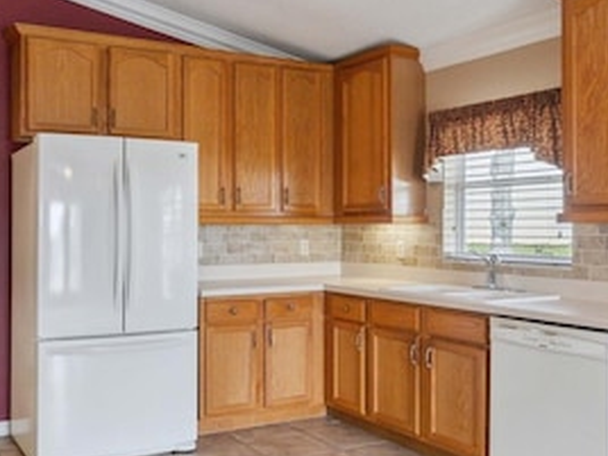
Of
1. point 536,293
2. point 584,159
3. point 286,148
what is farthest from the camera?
point 286,148

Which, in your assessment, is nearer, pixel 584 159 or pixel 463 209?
pixel 584 159

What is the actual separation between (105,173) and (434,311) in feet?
5.93

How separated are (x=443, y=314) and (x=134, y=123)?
2.00m

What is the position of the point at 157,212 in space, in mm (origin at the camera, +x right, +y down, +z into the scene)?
(-775, -80, 3884)

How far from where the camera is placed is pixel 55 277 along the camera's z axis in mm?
3591

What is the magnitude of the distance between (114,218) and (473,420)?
202 cm

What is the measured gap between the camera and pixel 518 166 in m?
4.30

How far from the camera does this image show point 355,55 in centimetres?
499

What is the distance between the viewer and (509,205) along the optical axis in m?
4.34

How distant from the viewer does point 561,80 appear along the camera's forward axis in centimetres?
367

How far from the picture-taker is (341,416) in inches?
183

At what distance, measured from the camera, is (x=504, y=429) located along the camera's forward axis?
136 inches

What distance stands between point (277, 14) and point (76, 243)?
1.86 m

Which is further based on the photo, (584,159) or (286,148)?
(286,148)

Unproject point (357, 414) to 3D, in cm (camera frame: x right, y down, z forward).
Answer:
(30, 110, 440)

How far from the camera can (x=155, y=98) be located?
4.35 m

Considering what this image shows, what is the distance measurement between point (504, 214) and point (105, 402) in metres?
2.42

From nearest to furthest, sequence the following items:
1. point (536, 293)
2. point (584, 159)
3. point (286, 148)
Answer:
point (584, 159) → point (536, 293) → point (286, 148)

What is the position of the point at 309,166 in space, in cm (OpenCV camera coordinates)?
(2, -39, 498)

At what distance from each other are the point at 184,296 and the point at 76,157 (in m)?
0.93

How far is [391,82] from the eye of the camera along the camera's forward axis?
4700 mm

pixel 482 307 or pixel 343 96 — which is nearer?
pixel 482 307
